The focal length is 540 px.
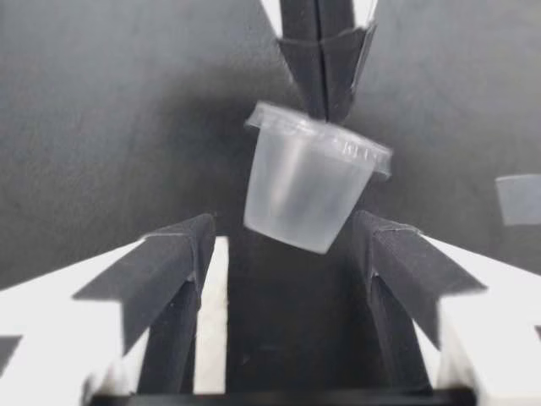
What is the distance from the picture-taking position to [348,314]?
0.161 meters

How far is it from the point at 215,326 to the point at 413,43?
124mm

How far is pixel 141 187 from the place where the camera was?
17.6cm

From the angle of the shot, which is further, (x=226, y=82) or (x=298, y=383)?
(x=226, y=82)

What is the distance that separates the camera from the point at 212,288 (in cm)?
16.4

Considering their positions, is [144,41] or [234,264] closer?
[234,264]

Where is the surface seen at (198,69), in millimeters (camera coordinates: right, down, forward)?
(-32, -47, 194)

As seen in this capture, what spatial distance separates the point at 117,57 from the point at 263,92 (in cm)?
5.5

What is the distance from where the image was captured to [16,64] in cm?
19.4

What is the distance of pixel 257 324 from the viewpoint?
6.29 inches

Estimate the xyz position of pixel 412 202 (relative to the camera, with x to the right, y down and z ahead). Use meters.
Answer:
(0.040, 0.001, 0.175)

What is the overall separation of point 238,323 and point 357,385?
1.52 inches

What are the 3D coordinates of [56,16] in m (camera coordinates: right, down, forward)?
(-0.087, -0.069, 0.202)

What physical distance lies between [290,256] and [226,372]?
39mm

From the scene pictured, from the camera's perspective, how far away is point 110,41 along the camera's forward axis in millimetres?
198

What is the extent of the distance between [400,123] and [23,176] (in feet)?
0.419

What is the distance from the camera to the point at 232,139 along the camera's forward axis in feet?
0.601

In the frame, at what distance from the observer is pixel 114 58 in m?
0.195

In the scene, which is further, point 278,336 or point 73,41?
point 73,41

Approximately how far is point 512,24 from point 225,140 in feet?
0.384

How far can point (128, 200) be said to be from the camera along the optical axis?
174 millimetres
